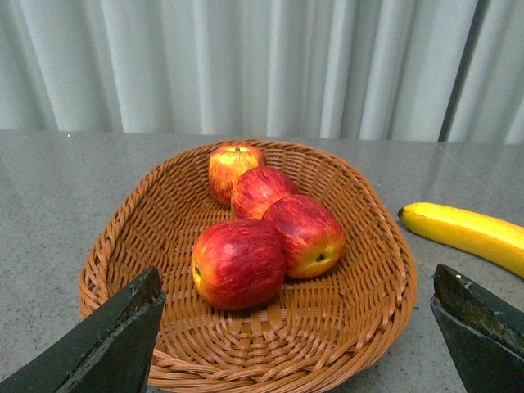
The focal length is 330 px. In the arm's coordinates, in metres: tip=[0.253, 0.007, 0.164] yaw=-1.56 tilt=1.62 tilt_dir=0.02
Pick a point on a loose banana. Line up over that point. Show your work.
Loose banana: at (466, 233)
Going straight down, the gripper lands: below the picture
Offset right in the picture ≈ 0.203 m
Offset up in the picture ≈ 0.199 m
Picture right, in the arm's axes = (cos(yaw), sin(yaw)) = (cos(-1.56), sin(-1.56)) = (0.011, -1.000)
Picture up, in the arm's axes = (-sin(yaw), cos(yaw)) = (1.000, 0.011)
Move = offset right × picture right + offset up × picture up = 0.203 × (0.011, -1.000) + 0.199 × (1.000, 0.011) = (0.201, -0.201) m
Goal = tip + move = (0.253, 0.007) + (0.201, -0.201) = (0.454, -0.194) m
Distance to move = √(0.201² + (-0.201)²) = 0.284 m
Lined up before moving (within 0.02 m)? 0.284 ≥ 0.02, so no
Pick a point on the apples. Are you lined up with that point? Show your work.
Apples: at (240, 262)
Going straight down, the gripper lands: below the picture
Offset right in the picture ≈ -0.022 m
Offset up in the picture ≈ 0.103 m
Picture right, in the arm's axes = (cos(yaw), sin(yaw)) = (cos(-1.56), sin(-1.56)) = (0.011, -1.000)
Picture up, in the arm's axes = (-sin(yaw), cos(yaw)) = (1.000, 0.011)
Move = offset right × picture right + offset up × picture up = -0.022 × (0.011, -1.000) + 0.103 × (1.000, 0.011) = (0.103, 0.023) m
Goal = tip + move = (0.253, 0.007) + (0.103, 0.023) = (0.356, 0.030) m
Distance to move = √(0.103² + 0.023²) = 0.106 m
Lined up (within 0.02 m)? 0.106 ≥ 0.02, so no
